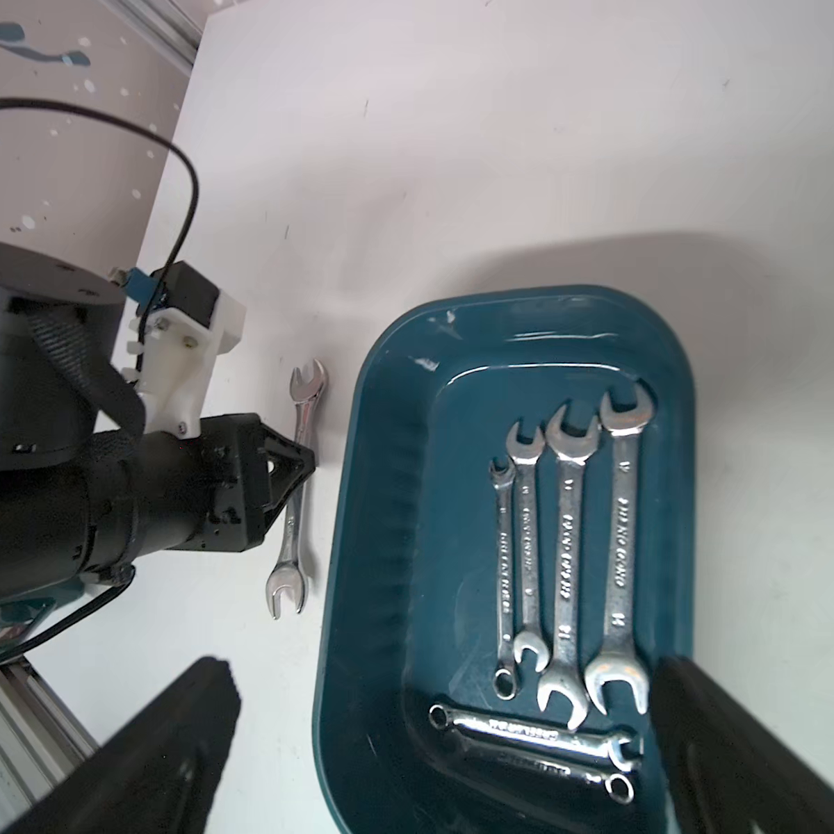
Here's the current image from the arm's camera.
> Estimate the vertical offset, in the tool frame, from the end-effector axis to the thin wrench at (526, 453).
Down by 0.048 m
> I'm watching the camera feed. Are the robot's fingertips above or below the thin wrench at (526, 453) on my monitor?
Below
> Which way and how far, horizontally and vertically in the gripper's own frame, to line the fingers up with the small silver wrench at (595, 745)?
Right by 0.076 m, then down by 0.142 m
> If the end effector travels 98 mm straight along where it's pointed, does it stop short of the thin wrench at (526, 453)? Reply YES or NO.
YES
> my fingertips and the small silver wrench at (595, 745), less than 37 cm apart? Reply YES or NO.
YES
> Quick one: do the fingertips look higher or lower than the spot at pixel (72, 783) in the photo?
Higher
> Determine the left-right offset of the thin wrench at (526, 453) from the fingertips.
Right by 0.051 m
